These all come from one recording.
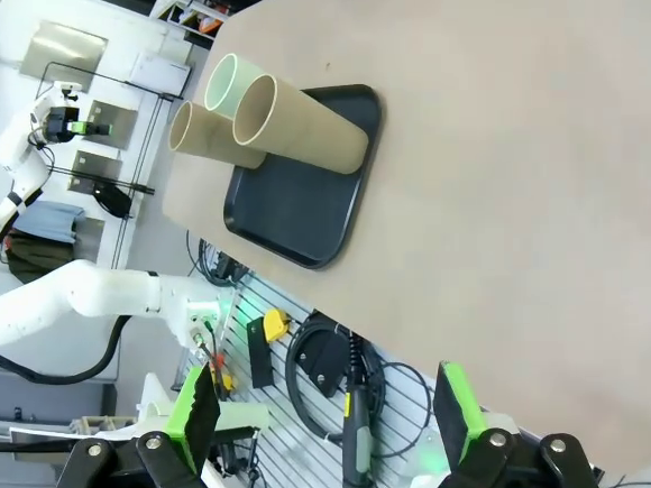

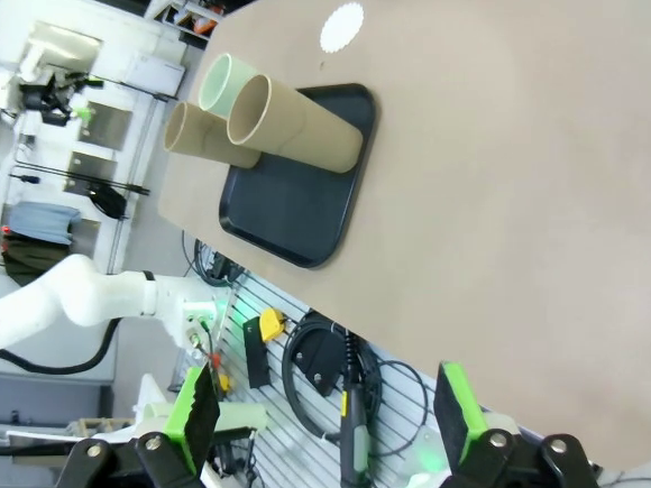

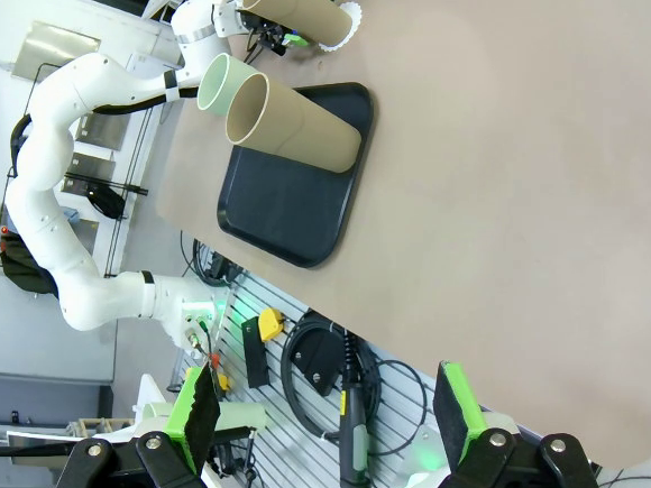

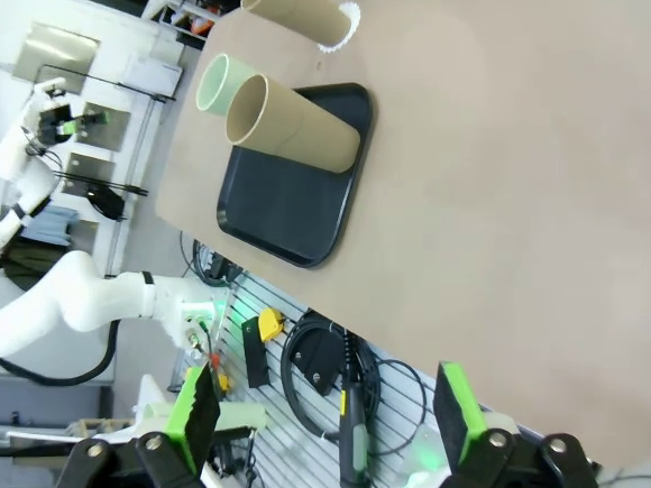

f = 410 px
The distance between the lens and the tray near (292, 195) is 601 mm.
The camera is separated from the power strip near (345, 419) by 587 mm.
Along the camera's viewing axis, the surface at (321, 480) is 656 mm out.
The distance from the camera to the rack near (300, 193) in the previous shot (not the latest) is 590 mm.
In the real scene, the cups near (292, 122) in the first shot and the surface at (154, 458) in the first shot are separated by 385 mm, point to point.
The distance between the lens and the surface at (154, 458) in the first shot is 86 mm.
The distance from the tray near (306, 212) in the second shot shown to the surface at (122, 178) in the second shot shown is 3946 mm.
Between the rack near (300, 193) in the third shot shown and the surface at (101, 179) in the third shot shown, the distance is 3910 mm.
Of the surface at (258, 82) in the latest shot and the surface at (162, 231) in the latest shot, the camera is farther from the surface at (162, 231) in the latest shot.
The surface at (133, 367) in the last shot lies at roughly 3879 mm from the camera.
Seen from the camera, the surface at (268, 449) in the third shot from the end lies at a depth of 775 mm.
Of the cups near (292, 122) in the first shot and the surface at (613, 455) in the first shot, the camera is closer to the surface at (613, 455) in the first shot.
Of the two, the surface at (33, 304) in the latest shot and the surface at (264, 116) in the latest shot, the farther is the surface at (33, 304) in the latest shot.
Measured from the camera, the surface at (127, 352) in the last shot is 4052 mm away.
